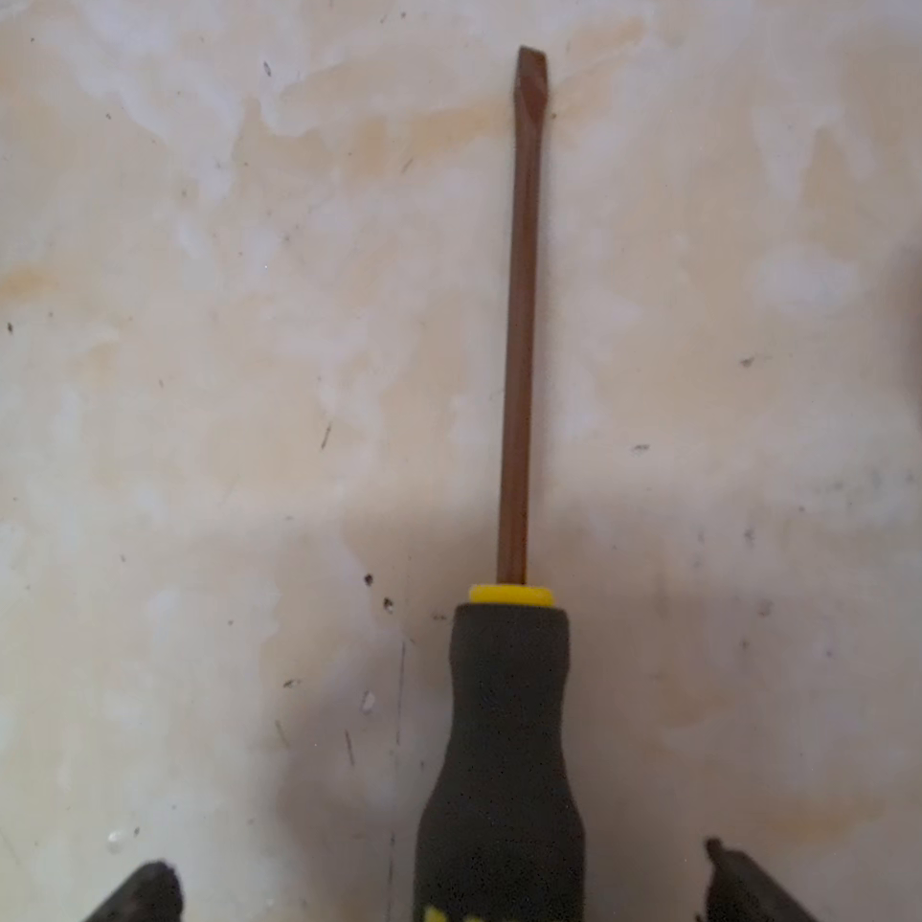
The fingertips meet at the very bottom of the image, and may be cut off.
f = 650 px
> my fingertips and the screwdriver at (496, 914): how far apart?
approx 1.4 centimetres
